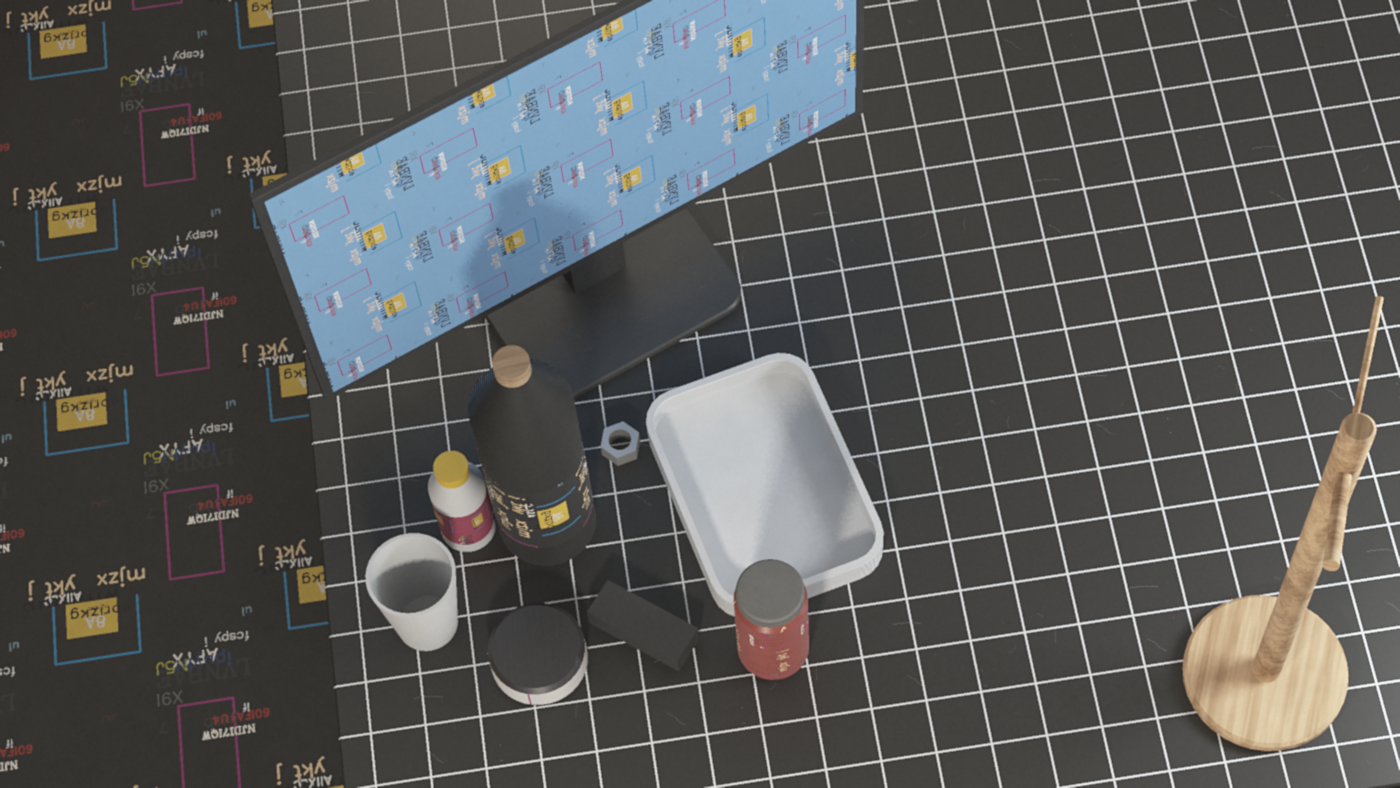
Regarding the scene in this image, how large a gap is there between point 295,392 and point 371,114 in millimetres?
894

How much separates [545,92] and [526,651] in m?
0.49

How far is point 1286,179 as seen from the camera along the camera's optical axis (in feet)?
8.54

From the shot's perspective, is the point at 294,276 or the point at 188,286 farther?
the point at 188,286

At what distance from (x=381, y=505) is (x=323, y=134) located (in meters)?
0.40

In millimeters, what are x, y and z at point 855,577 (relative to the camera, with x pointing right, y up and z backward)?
(137, -162, -2434)

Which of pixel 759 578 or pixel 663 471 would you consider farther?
pixel 663 471

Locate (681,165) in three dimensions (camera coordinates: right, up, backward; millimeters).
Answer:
(-17, 204, -2466)

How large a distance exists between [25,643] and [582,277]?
1165mm

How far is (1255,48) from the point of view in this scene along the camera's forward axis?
267.2 centimetres

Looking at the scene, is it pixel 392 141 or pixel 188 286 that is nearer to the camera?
pixel 392 141

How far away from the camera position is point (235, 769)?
3288 mm

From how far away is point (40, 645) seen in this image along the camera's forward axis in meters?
3.37

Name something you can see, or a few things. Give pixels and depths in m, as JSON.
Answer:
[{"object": "block", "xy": [643, 625], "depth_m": 2.402}, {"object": "cup", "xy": [415, 589], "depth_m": 2.435}]

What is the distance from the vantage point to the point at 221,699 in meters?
3.33

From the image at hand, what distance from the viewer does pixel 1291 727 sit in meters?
2.35

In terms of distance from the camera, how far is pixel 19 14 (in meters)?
3.80

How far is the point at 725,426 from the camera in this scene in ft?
8.24
